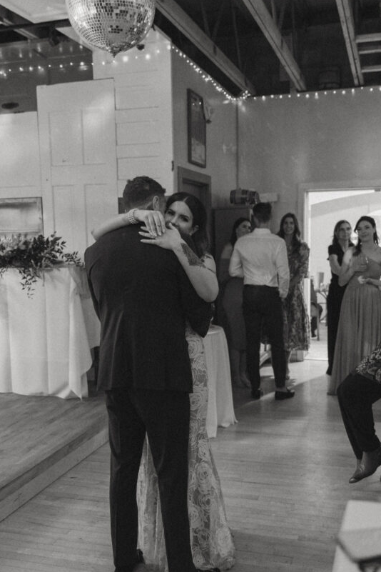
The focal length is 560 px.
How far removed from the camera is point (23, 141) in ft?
19.3

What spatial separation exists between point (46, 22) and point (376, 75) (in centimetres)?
389

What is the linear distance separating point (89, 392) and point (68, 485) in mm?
1511

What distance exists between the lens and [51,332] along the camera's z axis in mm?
4381

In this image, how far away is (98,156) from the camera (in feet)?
17.5

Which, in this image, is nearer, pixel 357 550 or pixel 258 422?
pixel 357 550

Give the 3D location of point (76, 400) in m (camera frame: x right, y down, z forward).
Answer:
(-0.89, 0.89, 4.42)

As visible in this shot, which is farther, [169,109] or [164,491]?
[169,109]

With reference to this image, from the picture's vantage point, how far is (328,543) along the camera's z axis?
2492 mm

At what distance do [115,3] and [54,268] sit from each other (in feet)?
7.43

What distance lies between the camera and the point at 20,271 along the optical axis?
4384mm

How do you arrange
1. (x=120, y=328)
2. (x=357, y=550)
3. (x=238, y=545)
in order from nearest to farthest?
(x=357, y=550)
(x=120, y=328)
(x=238, y=545)

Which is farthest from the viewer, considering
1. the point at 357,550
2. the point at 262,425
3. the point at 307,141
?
the point at 307,141

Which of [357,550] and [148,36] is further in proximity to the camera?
[148,36]

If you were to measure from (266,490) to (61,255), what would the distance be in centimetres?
258

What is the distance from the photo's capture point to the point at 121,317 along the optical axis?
6.53 feet

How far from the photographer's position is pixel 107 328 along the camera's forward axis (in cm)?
205

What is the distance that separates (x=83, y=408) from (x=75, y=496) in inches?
47.1

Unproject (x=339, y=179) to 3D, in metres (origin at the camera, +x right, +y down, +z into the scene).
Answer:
(1.77, -1.26, 6.67)

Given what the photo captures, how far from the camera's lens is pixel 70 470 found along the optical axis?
3447 mm

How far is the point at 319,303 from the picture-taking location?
29.3 feet

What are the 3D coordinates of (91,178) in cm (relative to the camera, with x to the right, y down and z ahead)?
(-93, -102, 539)

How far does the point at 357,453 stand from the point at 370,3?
5.47 m
